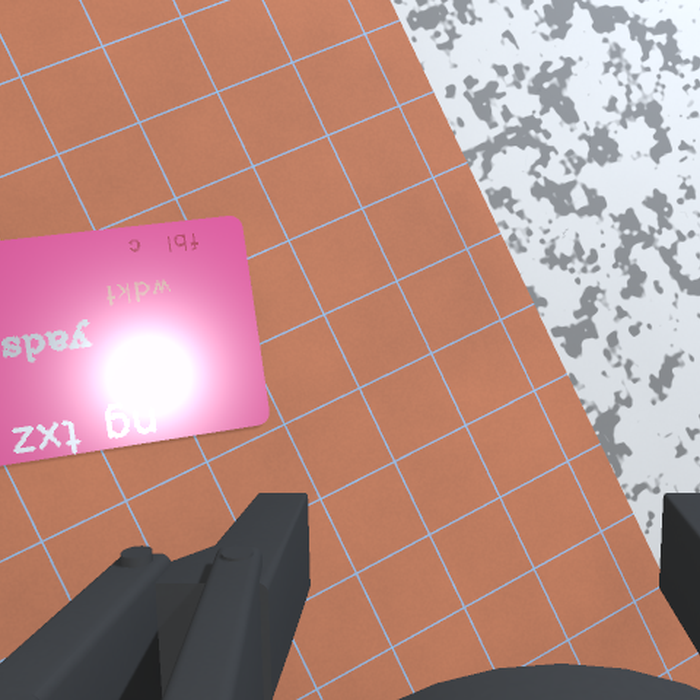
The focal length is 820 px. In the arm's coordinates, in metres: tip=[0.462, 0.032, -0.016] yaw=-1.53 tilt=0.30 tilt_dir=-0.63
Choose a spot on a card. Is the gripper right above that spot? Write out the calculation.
Card: at (69, 343)
Spot straight below the gripper: (429, 505)
Error right in the picture ≈ -0.089 m
Error up in the picture ≈ 0.042 m
Picture right, in the arm's axes = (cos(yaw), sin(yaw)) = (cos(-1.53), sin(-1.53)) = (0.041, -0.999)
Picture up, in the arm's axes = (-sin(yaw), cos(yaw)) = (0.999, 0.041)
Move = error right * picture right + error up * picture up = -0.089 * (0.041, -0.999) + 0.042 * (0.999, 0.041) = (0.038, 0.091) m
New position = tip + move = (0.462, 0.032) + (0.038, 0.091) = (0.500, 0.123) m
Length of the move = sqrt(0.038^2 + 0.091^2) = 0.099 m
Lined up (within 0.02 m)? 0.099 >= 0.02, so no
